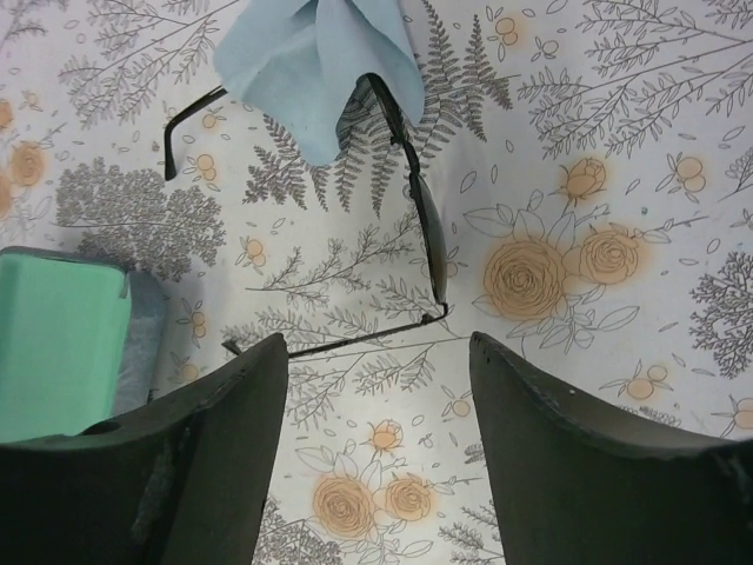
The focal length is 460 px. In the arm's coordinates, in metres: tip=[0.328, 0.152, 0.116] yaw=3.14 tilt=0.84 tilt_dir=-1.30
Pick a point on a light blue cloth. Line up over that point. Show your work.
Light blue cloth: at (291, 58)
Spot straight below the gripper: (434, 311)
Gap right in the picture ~ -0.061 m
Gap up in the picture ~ 0.125 m
Picture right, in the arm's axes = (cos(yaw), sin(yaw)) = (cos(3.14), sin(3.14)) = (-1.000, 0.002)
Picture up, in the arm's axes = (-sin(yaw), cos(yaw)) = (-0.002, -1.000)
Move = gap right * picture right + gap up * picture up = -0.061 * (-1.000, 0.002) + 0.125 * (-0.002, -1.000) = (0.061, -0.125) m
New position = tip + move = (0.328, 0.152) + (0.061, -0.125) = (0.389, 0.027) m
Length of the move = sqrt(0.061**2 + (-0.125)**2) = 0.139 m
Lined up already (within 0.02 m)? 0.139 >= 0.02, so no
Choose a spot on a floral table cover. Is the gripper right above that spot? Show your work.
Floral table cover: at (584, 132)
Spot straight below the gripper: (434, 311)
Gap right in the picture ~ 0.074 m
Gap up in the picture ~ 0.088 m
Picture right, in the arm's axes = (cos(yaw), sin(yaw)) = (cos(3.14), sin(3.14)) = (-1.000, 0.002)
Picture up, in the arm's axes = (-sin(yaw), cos(yaw)) = (-0.002, -1.000)
Move = gap right * picture right + gap up * picture up = 0.074 * (-1.000, 0.002) + 0.088 * (-0.002, -1.000) = (-0.074, -0.088) m
New position = tip + move = (0.328, 0.152) + (-0.074, -0.088) = (0.254, 0.064) m
Length of the move = sqrt((-0.074)**2 + (-0.088)**2) = 0.115 m
Lined up (within 0.02 m)? 0.115 >= 0.02, so no
